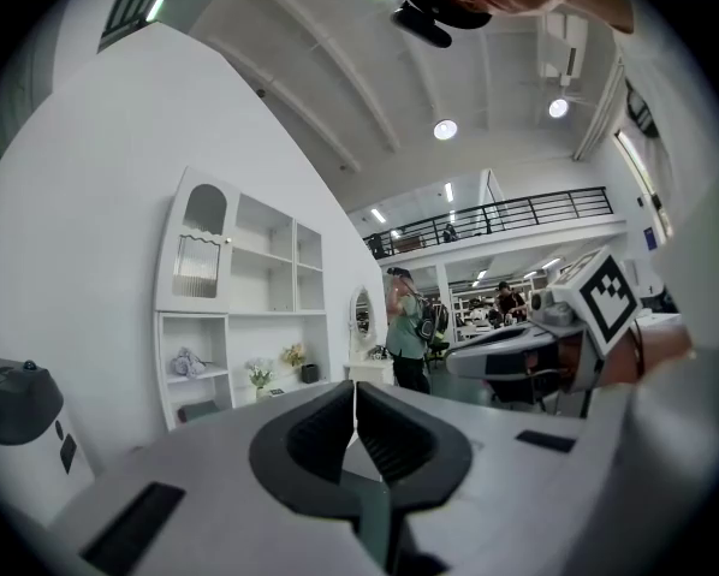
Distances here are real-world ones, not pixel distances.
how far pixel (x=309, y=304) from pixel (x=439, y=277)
382 cm
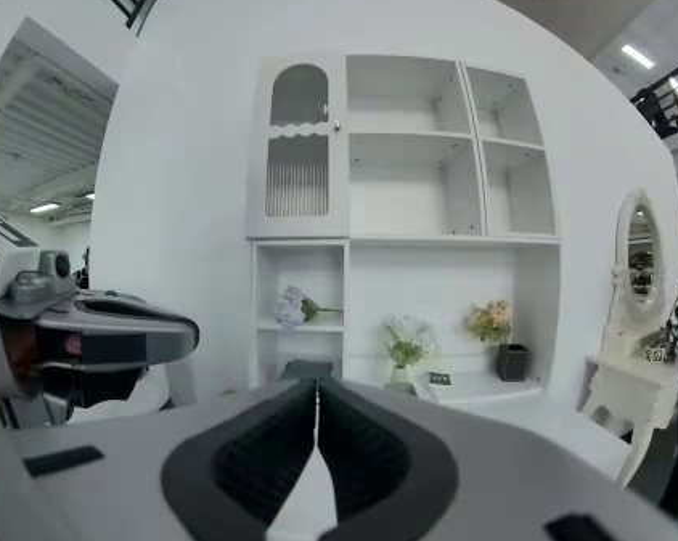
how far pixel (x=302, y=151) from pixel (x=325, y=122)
11 cm
